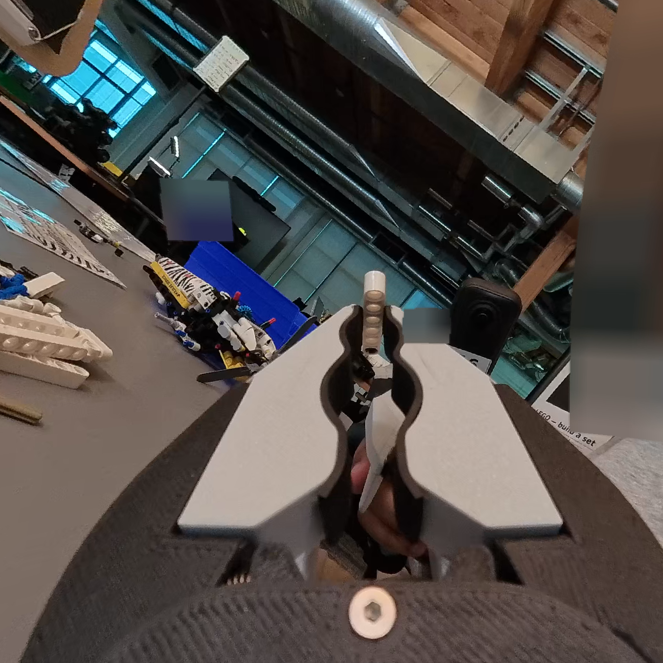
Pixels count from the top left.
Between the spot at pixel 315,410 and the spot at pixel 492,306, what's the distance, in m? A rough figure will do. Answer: 0.20 m
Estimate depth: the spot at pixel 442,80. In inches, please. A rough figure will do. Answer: 107 in
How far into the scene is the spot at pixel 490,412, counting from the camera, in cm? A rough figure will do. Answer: 8 cm
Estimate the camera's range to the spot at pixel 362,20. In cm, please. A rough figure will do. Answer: 280 cm
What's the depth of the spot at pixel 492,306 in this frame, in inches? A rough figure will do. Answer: 10 in
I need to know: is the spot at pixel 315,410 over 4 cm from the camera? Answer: yes
